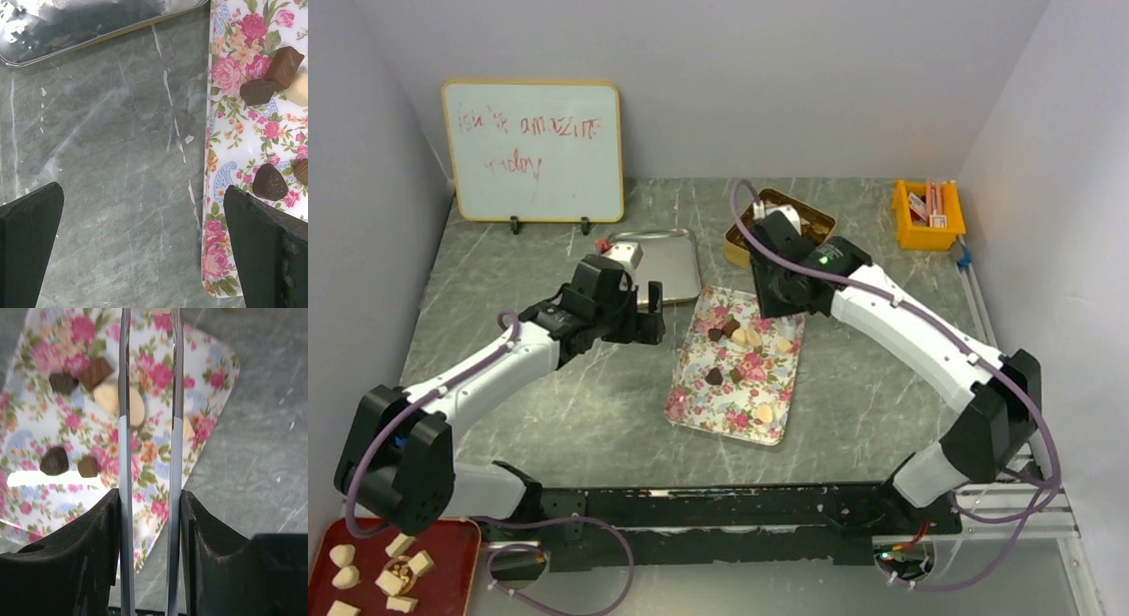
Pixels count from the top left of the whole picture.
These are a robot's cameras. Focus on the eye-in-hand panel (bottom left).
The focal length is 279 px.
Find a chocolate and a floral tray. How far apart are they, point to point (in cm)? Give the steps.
Chocolate: pixel (54, 461), depth ≈ 30.2 cm
Floral tray: pixel (15, 494), depth ≈ 32.3 cm
Difference across the image ≈ 6.7 cm
Depth difference = 32.3 - 30.2 = 2.1 cm
Total distance = √(difference across the image² + depth difference²) = √(6.7² + 2.1²) = 7.0 cm
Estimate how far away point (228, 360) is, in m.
0.294
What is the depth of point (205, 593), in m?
0.073
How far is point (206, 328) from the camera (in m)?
0.291
